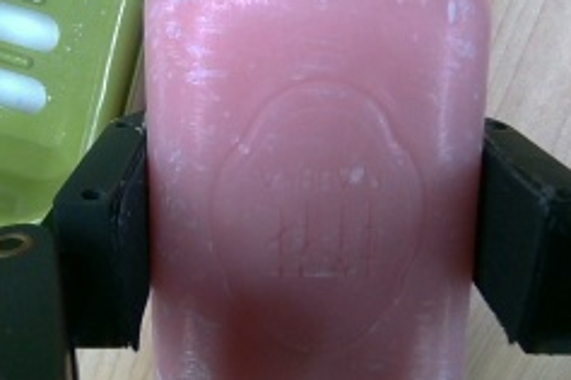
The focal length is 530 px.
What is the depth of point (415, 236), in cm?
7.0
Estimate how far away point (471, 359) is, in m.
0.168
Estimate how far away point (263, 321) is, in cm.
7.2
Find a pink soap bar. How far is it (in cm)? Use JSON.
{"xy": [319, 58], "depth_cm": 6.6}
